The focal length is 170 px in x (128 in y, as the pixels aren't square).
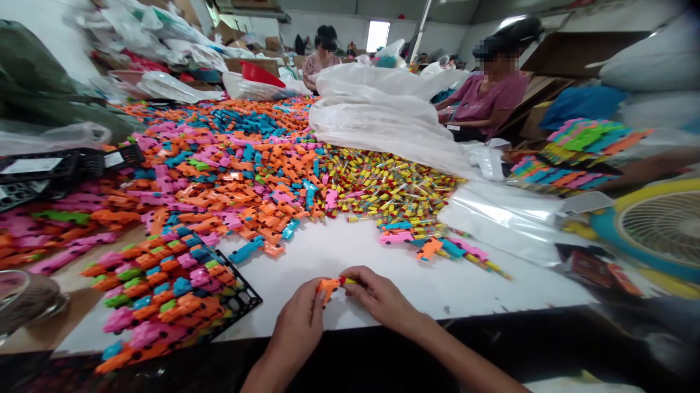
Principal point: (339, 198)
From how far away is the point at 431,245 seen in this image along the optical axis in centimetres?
38.8

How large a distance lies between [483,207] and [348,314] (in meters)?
0.493

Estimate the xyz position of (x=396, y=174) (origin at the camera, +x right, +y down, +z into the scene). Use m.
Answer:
(0.165, -0.094, 0.507)

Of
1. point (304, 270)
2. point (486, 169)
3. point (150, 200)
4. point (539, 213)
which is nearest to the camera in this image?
point (304, 270)

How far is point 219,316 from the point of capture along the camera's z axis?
23.6 centimetres

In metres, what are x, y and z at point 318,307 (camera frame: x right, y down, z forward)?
(-0.031, 0.211, 0.255)

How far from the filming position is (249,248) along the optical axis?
366mm

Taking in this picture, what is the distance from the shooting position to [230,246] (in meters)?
0.398

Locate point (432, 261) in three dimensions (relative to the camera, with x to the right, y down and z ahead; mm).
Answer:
(207, 184, 388)

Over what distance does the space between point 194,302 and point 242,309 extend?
13.8cm

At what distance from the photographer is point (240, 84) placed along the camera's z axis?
53.05 inches

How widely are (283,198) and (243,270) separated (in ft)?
0.728

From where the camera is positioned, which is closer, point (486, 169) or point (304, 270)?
point (304, 270)

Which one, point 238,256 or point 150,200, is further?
point 150,200

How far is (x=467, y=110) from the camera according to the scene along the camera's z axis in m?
1.157

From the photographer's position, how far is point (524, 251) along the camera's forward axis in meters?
0.408

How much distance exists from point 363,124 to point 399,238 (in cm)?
48.7

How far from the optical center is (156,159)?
0.483 metres

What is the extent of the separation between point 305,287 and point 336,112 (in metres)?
0.670

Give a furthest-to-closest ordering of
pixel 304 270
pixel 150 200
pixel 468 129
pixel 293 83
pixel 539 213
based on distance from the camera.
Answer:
1. pixel 293 83
2. pixel 468 129
3. pixel 539 213
4. pixel 150 200
5. pixel 304 270

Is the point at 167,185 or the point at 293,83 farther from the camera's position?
the point at 293,83

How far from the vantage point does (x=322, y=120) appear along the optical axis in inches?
23.42

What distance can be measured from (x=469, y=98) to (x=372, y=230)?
1.420 metres
